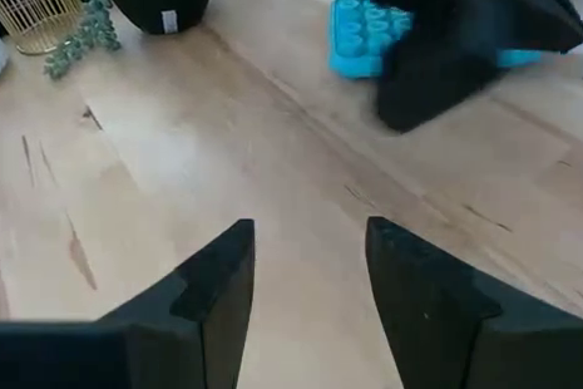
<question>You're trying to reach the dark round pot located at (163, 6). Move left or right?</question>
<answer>left</answer>
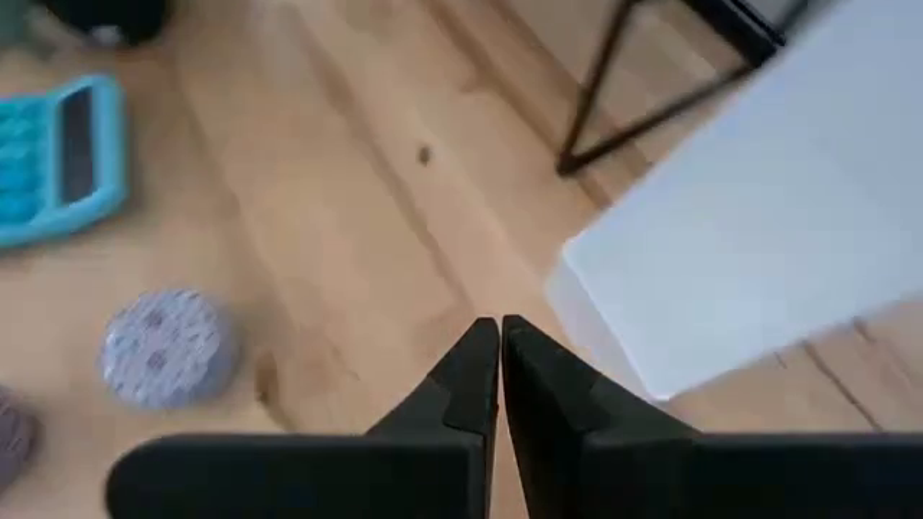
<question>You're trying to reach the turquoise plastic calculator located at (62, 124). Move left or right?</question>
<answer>left</answer>
